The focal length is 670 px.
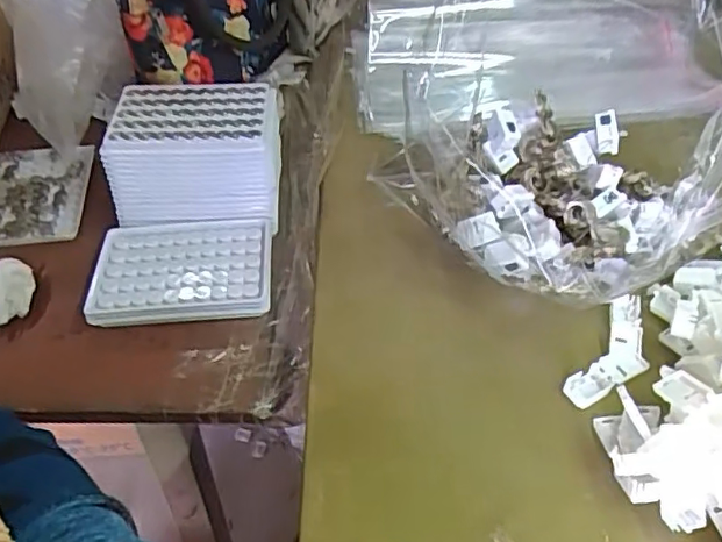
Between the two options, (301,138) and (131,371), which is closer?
(131,371)

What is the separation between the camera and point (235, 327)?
49.0 cm

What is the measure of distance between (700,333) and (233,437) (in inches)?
37.77

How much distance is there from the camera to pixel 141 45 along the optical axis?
1.871 ft

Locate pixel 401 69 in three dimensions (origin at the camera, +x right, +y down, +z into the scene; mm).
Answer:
(37, -185, 614)

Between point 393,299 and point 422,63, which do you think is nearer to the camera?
point 393,299

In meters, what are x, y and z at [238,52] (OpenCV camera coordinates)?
(-0.117, -0.209, 0.643)

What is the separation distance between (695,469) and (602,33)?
19.48 inches

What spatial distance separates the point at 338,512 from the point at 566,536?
11.9cm

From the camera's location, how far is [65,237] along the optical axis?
1.792ft

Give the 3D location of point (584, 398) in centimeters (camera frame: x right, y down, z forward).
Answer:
(13.2, 7.5, 39.3)

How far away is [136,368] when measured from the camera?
1.521 feet

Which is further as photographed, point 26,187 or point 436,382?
point 26,187

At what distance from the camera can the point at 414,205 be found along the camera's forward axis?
1.693 feet

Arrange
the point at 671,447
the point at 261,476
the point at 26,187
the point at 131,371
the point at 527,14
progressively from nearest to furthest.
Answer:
the point at 671,447 → the point at 131,371 → the point at 26,187 → the point at 527,14 → the point at 261,476

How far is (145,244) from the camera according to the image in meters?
0.527

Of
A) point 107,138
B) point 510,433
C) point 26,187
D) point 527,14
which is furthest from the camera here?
point 527,14

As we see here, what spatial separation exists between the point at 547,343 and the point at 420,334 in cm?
8.1

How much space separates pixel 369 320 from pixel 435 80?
0.302 metres

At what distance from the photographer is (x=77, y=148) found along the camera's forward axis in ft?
2.047

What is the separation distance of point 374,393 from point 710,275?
24.5 centimetres

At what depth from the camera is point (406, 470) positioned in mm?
369

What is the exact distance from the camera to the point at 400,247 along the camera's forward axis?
0.490 metres
